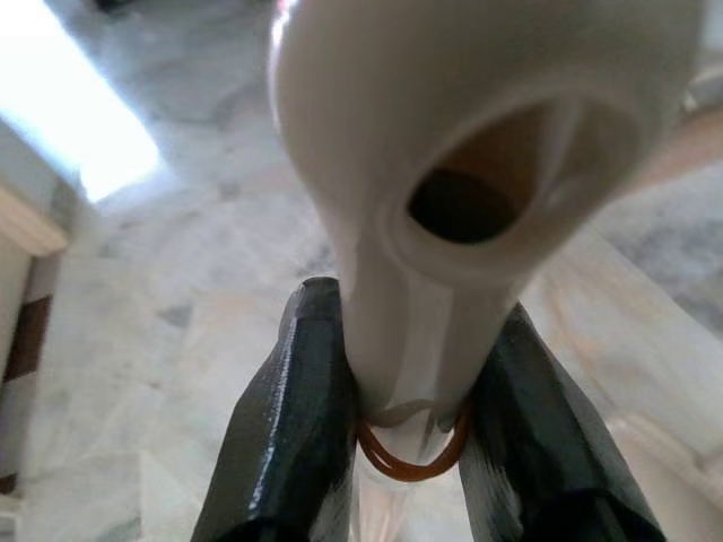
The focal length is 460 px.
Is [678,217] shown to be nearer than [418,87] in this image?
No

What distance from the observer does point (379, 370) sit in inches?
2.50

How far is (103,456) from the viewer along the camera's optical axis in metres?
0.905

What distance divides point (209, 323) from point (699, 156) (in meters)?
1.113

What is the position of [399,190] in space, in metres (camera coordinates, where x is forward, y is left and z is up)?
(0.058, -0.004, 0.010)

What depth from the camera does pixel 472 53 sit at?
5.5cm

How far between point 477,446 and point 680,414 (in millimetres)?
852

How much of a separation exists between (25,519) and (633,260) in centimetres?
126.5

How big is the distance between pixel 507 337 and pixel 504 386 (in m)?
0.010

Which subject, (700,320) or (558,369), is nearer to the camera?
(558,369)

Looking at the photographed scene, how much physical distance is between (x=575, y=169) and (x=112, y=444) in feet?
3.527

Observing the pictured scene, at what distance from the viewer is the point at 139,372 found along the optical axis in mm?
1005

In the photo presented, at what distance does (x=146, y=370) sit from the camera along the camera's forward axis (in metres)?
1.003

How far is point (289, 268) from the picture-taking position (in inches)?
42.39

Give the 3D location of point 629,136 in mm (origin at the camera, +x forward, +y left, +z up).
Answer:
(59, -34, 17)

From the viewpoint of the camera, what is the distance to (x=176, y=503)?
0.824m

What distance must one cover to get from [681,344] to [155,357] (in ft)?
3.424

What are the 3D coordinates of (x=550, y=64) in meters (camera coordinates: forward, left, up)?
(0.055, -0.022, 0.025)

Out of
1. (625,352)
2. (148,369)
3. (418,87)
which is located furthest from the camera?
(148,369)

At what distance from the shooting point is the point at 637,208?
37.67 inches

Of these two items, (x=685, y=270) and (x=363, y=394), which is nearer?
(x=363, y=394)

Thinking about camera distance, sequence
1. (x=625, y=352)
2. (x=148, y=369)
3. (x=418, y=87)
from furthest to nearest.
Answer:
(x=148, y=369) → (x=625, y=352) → (x=418, y=87)

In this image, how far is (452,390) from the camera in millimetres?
65
